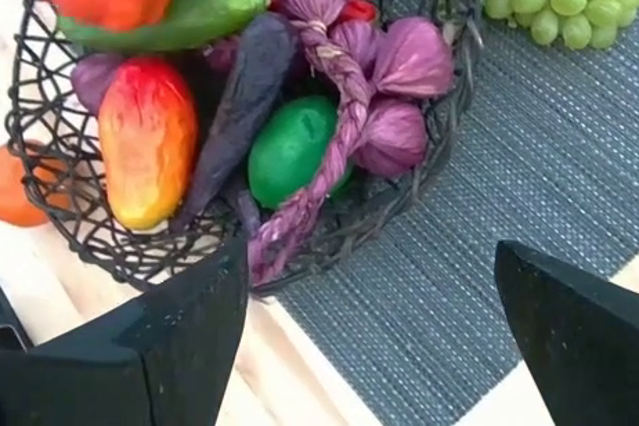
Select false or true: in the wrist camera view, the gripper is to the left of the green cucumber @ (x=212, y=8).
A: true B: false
B
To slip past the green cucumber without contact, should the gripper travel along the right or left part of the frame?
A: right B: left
A
